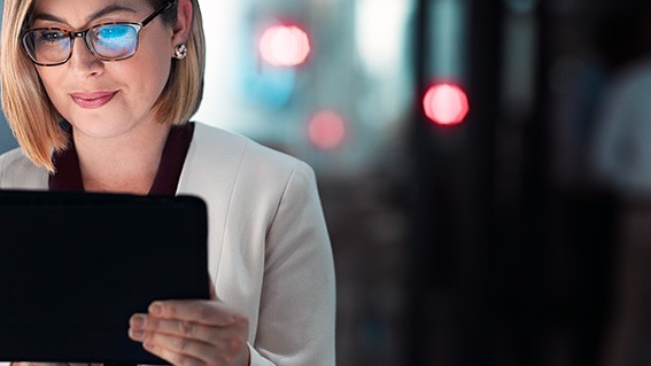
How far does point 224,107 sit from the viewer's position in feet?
4.37

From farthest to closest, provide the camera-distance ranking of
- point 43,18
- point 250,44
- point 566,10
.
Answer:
point 566,10
point 250,44
point 43,18

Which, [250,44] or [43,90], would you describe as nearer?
[43,90]

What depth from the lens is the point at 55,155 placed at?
0.82 m

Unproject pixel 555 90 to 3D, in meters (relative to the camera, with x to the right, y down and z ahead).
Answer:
(1.08, -0.44, 5.38)

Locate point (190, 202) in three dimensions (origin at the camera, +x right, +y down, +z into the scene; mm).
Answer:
(-84, 12, 701)

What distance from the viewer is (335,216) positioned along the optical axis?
14.7ft

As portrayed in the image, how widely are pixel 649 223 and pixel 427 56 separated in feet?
4.47

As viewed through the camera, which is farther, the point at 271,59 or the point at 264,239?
the point at 271,59

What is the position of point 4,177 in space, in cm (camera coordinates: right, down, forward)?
(-24, 0, 83)

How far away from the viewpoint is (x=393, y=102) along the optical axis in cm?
459

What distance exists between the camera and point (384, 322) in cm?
481

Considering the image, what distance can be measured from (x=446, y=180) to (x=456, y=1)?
0.74 metres

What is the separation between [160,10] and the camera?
2.63 feet

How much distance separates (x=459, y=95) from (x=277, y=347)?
3.84m

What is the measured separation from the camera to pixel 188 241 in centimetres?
71

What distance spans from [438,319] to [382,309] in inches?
9.6

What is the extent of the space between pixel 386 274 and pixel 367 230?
245 mm

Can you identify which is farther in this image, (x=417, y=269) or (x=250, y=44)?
(x=417, y=269)

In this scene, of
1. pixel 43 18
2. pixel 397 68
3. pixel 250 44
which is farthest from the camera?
pixel 397 68

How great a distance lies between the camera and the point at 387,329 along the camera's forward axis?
4835 mm

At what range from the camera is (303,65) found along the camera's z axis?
14.6 ft

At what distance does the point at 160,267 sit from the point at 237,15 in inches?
112
